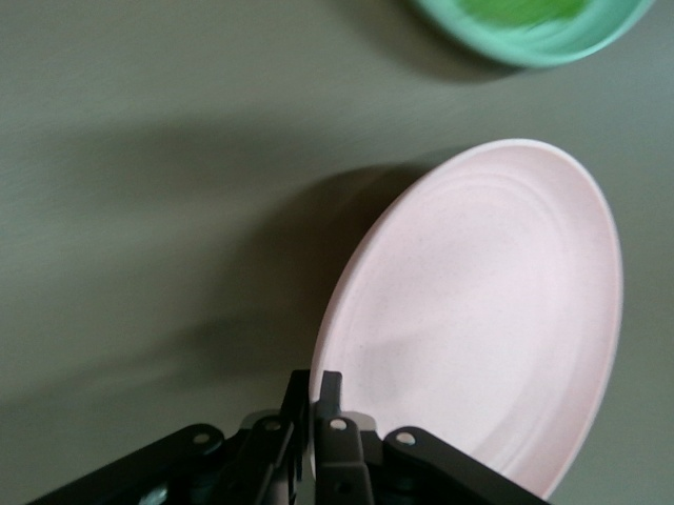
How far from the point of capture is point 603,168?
10.18 inches

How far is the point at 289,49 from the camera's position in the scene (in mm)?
166

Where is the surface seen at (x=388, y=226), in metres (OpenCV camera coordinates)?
(0.017, -0.011, 0.143)

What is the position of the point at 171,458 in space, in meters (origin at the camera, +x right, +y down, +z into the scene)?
(-0.044, 0.052, 0.104)

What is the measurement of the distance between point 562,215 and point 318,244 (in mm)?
117

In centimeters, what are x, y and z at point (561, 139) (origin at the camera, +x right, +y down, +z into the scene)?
(13.0, -6.9, 23.8)

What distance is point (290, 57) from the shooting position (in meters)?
0.167

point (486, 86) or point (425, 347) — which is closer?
point (425, 347)

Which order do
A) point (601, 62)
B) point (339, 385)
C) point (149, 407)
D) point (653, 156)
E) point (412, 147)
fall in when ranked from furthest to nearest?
point (653, 156), point (601, 62), point (412, 147), point (149, 407), point (339, 385)

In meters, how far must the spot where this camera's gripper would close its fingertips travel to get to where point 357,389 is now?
0.020

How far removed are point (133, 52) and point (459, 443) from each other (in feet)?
0.747

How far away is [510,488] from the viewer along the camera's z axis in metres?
0.093

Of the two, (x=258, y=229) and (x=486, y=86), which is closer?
(x=258, y=229)

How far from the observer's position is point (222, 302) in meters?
0.175

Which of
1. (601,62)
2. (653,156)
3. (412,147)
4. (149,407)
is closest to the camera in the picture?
(149,407)

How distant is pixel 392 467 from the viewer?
0.107 m

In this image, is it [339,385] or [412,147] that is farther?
[412,147]

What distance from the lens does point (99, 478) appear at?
3.82 inches

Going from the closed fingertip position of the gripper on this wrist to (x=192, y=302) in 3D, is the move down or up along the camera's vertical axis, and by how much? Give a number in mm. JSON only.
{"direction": "up", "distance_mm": 43}

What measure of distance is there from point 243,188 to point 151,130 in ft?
0.132

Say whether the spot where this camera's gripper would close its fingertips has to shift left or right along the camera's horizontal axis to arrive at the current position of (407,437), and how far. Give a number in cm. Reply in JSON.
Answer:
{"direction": "right", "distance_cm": 2.9}

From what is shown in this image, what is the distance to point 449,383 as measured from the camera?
7.86 inches

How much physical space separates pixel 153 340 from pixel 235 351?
0.035 metres

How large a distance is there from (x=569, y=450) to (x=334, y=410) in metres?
0.165

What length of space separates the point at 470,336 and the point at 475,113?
114mm

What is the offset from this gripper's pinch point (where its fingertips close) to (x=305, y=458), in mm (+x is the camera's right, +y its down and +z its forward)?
(-4, 23, 8)

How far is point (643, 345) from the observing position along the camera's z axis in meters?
0.316
